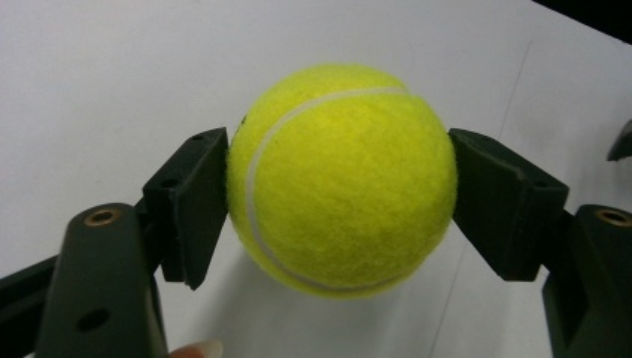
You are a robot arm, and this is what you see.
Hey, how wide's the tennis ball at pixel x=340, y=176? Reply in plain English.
I'd estimate 6.4 centimetres.

